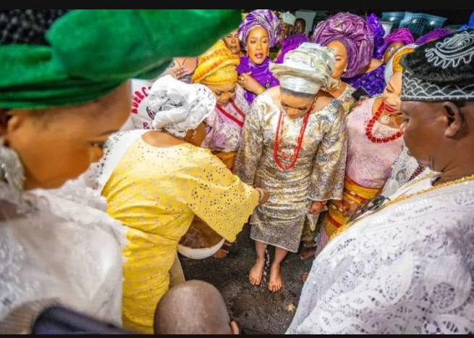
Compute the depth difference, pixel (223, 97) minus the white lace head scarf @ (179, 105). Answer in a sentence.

Relative to the white lace head scarf @ (179, 105), pixel (223, 97) is further back by 0.79 m.

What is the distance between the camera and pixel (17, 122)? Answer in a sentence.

In camera coordinates, pixel (17, 122) has a depth of 0.88 m.

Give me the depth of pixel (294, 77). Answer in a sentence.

In camera coordinates, pixel (294, 77) has a depth of 2.08 m.

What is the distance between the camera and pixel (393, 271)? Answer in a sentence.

The estimated depth of pixel (393, 271) from the camera is 1.10 m.

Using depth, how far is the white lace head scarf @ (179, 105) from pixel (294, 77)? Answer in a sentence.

A straight line from the white lace head scarf @ (179, 105) to pixel (294, 77) would be 0.67 m long.

